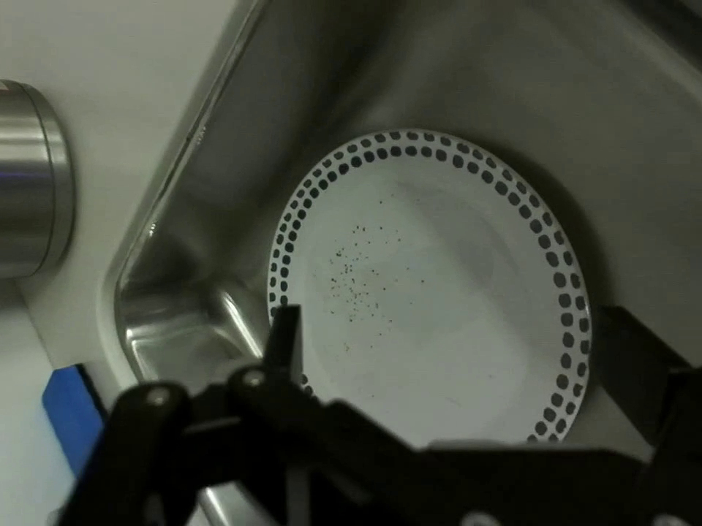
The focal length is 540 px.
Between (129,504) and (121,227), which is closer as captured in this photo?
(129,504)

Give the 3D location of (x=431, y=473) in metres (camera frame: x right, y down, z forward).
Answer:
(0.012, 0.031, 0.079)

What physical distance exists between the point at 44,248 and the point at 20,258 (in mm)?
19

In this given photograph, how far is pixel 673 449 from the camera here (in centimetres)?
8.7

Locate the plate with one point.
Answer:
(434,293)

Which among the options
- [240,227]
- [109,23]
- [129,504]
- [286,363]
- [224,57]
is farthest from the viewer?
[240,227]

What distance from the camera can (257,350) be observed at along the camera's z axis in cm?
48.6

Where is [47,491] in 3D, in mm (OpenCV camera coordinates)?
(-236, 177, 413)

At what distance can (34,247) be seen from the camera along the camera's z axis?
1.406 ft

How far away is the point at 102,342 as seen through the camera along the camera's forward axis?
43.9 centimetres

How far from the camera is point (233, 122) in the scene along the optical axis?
365 millimetres

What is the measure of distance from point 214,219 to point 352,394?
0.181 meters

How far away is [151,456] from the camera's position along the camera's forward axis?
90mm

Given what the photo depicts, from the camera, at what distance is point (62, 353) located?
480 millimetres

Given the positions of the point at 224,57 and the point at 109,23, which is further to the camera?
the point at 109,23

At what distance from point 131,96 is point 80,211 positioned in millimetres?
119

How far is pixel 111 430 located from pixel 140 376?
0.355 metres

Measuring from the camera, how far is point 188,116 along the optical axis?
355 millimetres
